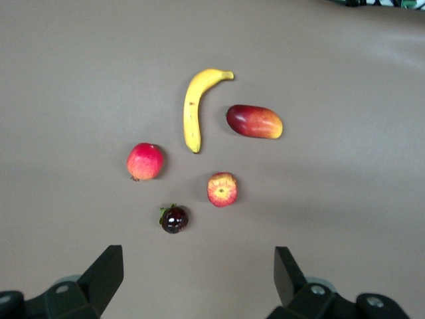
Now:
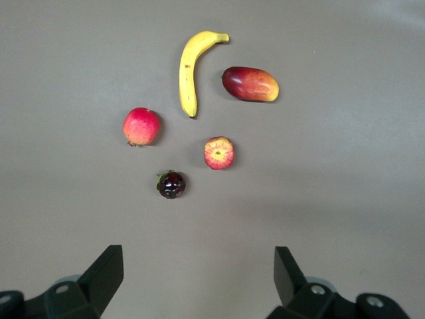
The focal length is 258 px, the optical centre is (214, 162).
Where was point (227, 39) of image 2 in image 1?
[231, 77]
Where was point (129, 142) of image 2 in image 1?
[132, 177]
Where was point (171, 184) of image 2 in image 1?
[174, 219]
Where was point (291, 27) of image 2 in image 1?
[295, 66]
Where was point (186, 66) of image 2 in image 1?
[190, 103]
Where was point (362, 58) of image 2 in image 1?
[365, 97]
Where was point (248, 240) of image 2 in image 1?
[250, 275]
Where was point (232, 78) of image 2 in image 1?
[236, 116]
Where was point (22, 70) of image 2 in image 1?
[28, 104]
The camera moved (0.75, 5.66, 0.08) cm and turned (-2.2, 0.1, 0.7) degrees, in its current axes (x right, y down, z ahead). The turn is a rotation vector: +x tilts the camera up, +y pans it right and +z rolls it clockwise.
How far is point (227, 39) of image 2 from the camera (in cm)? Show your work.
In image 1: (231, 77)
Lens distortion: small
Corrected for the turn = (231, 77) rotated by (2.2, -0.1, -0.7) degrees = (230, 66)
Shift in y = 66 - 39 = 27 px
Pixels from centre = 66 - 162 = -96 px
Depth = (focal length × move down - pixels from centre × move ahead) / shift = (258 × 5.66 - (-96) × 0.08) / 27 = (1460.28 - (-7.68)) / 27 = 1467.96 / 27 = 54.4 cm
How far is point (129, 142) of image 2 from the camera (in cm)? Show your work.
In image 1: (132, 177)
Lens distortion: small
Corrected for the turn = (132, 177) rotated by (2.2, -0.1, -0.7) degrees = (132, 168)
Shift in y = 168 - 142 = 26 px
Pixels from centre = 168 - 162 = 6 px
Depth = (focal length × move down - pixels from centre × move ahead) / shift = (258 × 5.66 - 6 × 0.08) / 26 = (1460.28 - 0.48) / 26 = 1459.8 / 26 = 56.1 cm
